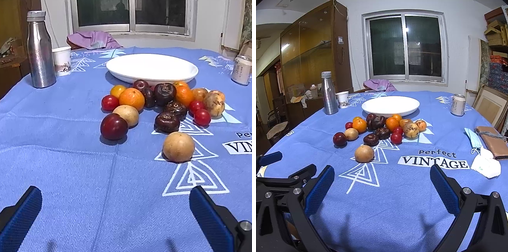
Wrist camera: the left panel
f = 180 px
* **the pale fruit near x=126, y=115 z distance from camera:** 28.2 centimeters
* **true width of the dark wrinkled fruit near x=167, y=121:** 4.2 centimeters
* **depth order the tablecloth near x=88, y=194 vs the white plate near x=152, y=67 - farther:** the white plate
